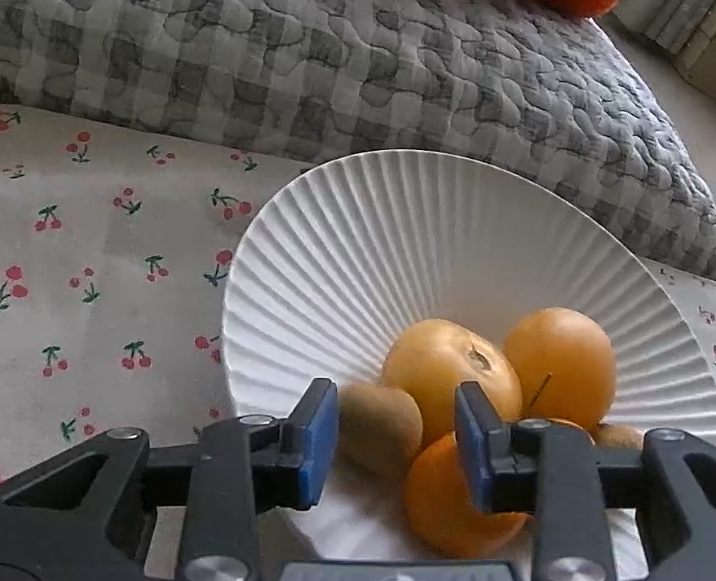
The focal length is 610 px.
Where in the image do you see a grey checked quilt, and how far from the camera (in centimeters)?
(219,24), 25.3 centimeters

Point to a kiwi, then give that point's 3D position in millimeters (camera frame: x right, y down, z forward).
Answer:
(378,428), at (6, 40, 172)

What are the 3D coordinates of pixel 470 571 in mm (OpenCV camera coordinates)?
(12, 32, 62)

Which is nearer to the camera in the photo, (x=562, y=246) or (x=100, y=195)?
(x=100, y=195)

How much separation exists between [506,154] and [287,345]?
0.177m

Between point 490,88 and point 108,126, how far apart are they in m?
0.194

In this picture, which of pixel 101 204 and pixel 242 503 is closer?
pixel 242 503

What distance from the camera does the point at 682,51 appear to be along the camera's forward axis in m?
2.001

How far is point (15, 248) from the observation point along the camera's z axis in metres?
0.206

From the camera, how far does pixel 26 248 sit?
0.684 feet

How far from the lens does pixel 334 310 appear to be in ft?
0.715

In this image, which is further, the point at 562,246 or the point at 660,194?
the point at 660,194

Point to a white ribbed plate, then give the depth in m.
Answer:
[415, 236], 0.253 m

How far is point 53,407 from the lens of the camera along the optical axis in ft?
0.594

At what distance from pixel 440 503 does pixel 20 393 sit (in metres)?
0.138

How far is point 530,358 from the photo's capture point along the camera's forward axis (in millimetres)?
210

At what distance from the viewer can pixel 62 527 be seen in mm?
66

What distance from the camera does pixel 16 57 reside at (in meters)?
0.228

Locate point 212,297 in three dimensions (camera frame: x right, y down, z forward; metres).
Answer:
(-0.056, 0.003, 0.231)

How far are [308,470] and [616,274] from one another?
21.6 cm
